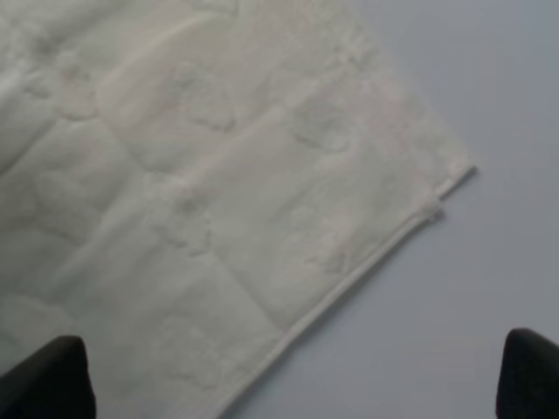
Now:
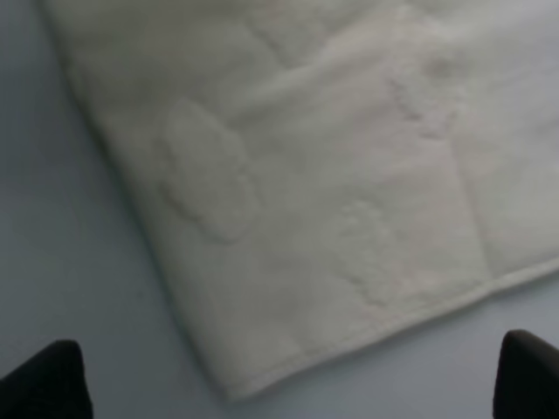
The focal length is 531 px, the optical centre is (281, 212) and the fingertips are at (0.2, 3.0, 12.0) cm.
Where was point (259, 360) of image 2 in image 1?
out of view
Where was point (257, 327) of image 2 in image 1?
out of view
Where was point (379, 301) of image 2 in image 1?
[210, 384]
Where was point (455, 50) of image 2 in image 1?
[192, 190]
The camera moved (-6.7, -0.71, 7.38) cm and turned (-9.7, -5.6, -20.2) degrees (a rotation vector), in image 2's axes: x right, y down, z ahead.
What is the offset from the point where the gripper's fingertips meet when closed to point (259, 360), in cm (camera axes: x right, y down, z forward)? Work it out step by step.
In image 1: out of view, so can't triangulate
Depth: about 20.0 cm
Right of the camera = (x - centre x) * depth / focal length = (259 - 281) * 20.0 / 531 = -0.8 cm
Down from the camera = (y - centre y) * depth / focal length = (360 - 212) * 20.0 / 531 = 5.6 cm
From the fingertips = (right, down, depth) - fingertips = (-0.8, 5.6, 20.0) - (0.2, 3.0, 12.0) = (-1.0, 2.6, 8.0) cm
Would closing now pinch that exact spot? no
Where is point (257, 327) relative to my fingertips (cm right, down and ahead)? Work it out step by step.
In image 1: out of view, so can't triangulate
Depth: about 19.8 cm
Right of the camera = (x - centre x) * depth / focal length = (257 - 281) * 19.8 / 531 = -0.9 cm
Down from the camera = (y - centre y) * depth / focal length = (327 - 212) * 19.8 / 531 = 4.3 cm
From the fingertips = (right, down, depth) - fingertips = (-0.9, 4.3, 19.8) - (0.2, 3.0, 12.0) = (-1.1, 1.3, 7.8) cm
Would closing now pinch that exact spot? no
